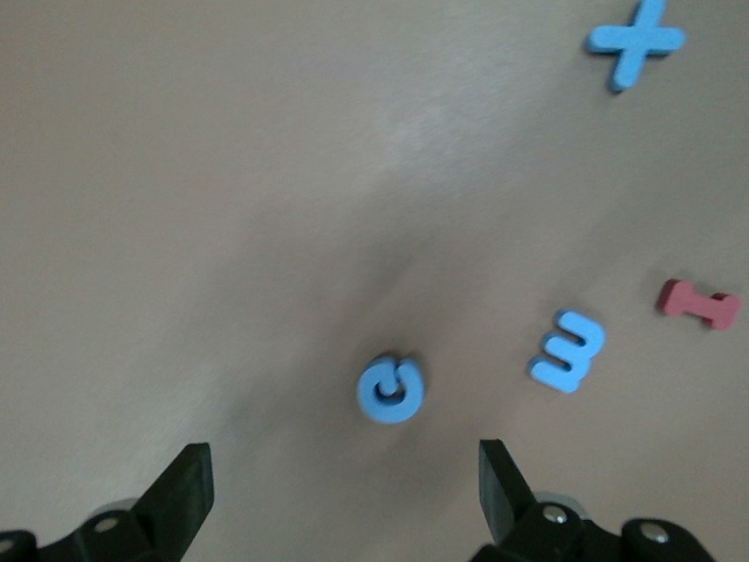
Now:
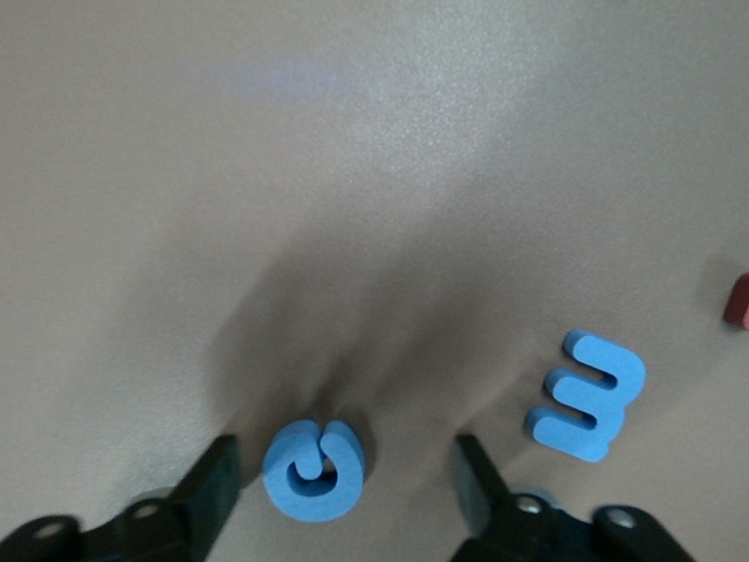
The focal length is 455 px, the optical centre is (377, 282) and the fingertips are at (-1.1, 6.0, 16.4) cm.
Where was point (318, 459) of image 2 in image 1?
[394, 382]
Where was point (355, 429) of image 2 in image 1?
[419, 364]
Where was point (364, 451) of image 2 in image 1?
[423, 378]
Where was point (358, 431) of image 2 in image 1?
[421, 365]
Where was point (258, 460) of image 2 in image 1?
[352, 381]
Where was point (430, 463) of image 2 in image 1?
[464, 390]
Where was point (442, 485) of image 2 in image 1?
[473, 405]
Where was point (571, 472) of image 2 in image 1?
[553, 401]
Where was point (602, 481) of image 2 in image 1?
[573, 408]
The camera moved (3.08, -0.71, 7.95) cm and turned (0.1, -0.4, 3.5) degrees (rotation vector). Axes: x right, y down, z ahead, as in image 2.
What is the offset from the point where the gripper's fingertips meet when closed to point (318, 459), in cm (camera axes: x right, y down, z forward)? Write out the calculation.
In image 1: (394, 382)
Lens distortion: small
With the camera's turn undone = (394, 382) rotated by (-0.1, 0.4, -3.5) degrees = (403, 382)
Parallax in x = 403 - 318 = 85 px
Pixels from centre = 403 - 377 = 26 px
Depth = (focal length * move right - pixels from centre * move ahead) / parallax = (455 * 3.08 - 26 * 7.95) / 85 = (1401.4 - 206.7) / 85 = 1194.7 / 85 = 14.1 cm
Right of the camera = (x - centre x) * depth / focal length = (318 - 377) * 14.1 / 455 = -1.8 cm
Down from the camera = (y - centre y) * depth / focal length = (459 - 282) * 14.1 / 455 = 5.5 cm
Offset = (right, down, depth) - fingertips = (-1.8, 5.5, 14.1) - (-1.1, 6.0, 16.4) = (-0.7, -0.5, -2.3) cm
Between the fingers? yes
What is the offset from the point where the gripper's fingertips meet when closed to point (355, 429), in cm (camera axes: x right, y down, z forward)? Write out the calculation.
In image 1: (419, 364)
Lens distortion: small
With the camera's turn undone = (419, 364) rotated by (-0.1, 0.4, -3.5) degrees = (427, 362)
Parallax in x = 427 - 355 = 72 px
Pixels from centre = 427 - 377 = 50 px
Depth = (focal length * move right - pixels from centre * move ahead) / parallax = (455 * 3.08 - 50 * 7.95) / 72 = (1401.4 - 397.5) / 72 = 1003.9 / 72 = 13.9 cm
Right of the camera = (x - centre x) * depth / focal length = (355 - 377) * 13.9 / 455 = -0.7 cm
Down from the camera = (y - centre y) * depth / focal length = (429 - 282) * 13.9 / 455 = 4.5 cm
Offset = (right, down, depth) - fingertips = (-0.7, 4.5, 13.9) - (-1.1, 6.0, 16.4) = (0.4, -1.5, -2.5) cm
Between the fingers? maybe
